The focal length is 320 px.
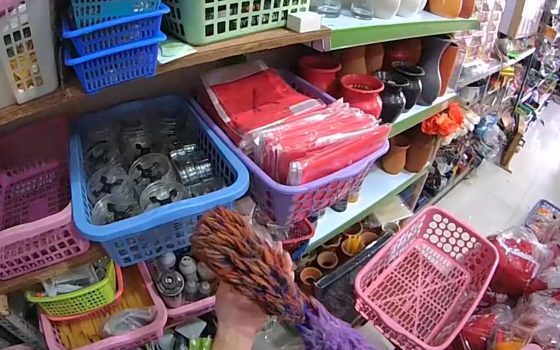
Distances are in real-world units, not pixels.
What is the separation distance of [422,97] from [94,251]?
1103 mm

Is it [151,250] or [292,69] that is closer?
[151,250]

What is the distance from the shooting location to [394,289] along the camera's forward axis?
888 millimetres

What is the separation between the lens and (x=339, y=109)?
662 millimetres

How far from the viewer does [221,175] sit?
0.63 meters

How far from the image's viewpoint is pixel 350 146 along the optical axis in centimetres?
57.1

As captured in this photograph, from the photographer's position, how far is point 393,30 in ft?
2.70

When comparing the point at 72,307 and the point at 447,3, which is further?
the point at 447,3

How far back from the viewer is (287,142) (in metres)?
0.56

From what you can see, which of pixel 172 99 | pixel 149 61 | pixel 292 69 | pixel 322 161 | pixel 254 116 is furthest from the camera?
pixel 292 69

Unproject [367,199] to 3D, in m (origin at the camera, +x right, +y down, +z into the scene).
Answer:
(0.368, 0.105, 1.303)

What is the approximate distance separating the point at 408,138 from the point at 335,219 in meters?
0.49

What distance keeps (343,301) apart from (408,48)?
1084 millimetres

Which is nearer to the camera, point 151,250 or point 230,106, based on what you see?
point 151,250

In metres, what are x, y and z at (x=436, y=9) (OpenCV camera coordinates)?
(0.559, -0.569, 0.911)

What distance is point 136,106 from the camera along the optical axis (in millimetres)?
676

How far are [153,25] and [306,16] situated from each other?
0.975ft

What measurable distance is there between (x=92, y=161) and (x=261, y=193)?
14.76 inches

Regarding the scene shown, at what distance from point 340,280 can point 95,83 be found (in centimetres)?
118.7

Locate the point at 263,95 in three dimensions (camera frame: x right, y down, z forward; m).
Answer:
(-0.036, -0.179, 0.700)

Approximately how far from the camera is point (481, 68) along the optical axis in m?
1.29

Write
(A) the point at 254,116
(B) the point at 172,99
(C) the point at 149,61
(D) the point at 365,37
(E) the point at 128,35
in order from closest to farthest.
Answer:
1. (E) the point at 128,35
2. (C) the point at 149,61
3. (A) the point at 254,116
4. (B) the point at 172,99
5. (D) the point at 365,37

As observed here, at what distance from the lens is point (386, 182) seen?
140.1cm
